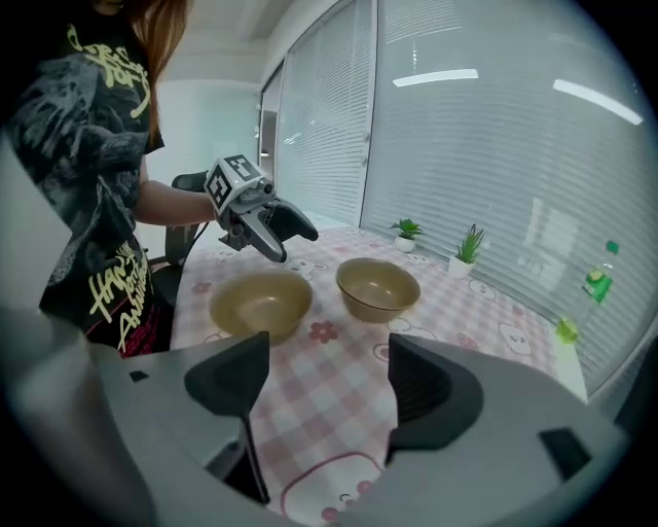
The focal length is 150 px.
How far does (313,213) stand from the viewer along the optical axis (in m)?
0.849

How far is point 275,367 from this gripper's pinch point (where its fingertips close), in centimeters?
8.8

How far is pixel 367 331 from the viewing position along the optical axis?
0.624 feet

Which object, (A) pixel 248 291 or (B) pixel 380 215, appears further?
(B) pixel 380 215

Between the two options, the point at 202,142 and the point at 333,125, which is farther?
the point at 202,142

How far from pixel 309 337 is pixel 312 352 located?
0.84 inches

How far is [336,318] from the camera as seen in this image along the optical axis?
208 millimetres

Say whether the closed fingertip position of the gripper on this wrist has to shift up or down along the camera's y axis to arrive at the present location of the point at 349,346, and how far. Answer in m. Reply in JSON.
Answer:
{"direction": "down", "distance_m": 0.055}

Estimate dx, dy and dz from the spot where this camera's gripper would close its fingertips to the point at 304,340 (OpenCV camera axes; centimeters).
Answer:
(-2.2, 4.9, 6.7)

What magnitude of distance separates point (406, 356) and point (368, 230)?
605mm

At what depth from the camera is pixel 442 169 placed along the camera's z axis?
0.362 meters

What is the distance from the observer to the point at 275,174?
1.404m

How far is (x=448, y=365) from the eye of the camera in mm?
43

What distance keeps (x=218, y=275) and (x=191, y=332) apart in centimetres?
13.9

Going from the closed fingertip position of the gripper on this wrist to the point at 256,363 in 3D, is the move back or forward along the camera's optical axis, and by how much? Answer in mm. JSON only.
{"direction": "back", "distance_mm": 41}

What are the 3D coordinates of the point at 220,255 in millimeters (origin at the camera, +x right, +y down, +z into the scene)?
(-267, -3, 337)

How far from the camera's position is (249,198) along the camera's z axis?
0.720ft

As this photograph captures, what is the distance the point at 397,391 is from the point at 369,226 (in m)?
0.624

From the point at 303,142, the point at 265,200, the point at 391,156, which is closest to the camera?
the point at 265,200

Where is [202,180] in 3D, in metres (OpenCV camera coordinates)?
(-0.958, -0.578, 0.906)

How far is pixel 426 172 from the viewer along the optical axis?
405mm

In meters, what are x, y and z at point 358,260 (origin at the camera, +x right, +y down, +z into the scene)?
(0.049, 0.007, 0.251)

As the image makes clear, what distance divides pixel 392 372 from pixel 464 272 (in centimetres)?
38.2

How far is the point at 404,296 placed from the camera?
0.211m

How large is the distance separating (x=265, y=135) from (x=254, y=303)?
2582mm

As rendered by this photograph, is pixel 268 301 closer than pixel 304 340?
No

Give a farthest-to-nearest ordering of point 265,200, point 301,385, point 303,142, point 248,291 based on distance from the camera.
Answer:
1. point 303,142
2. point 265,200
3. point 248,291
4. point 301,385
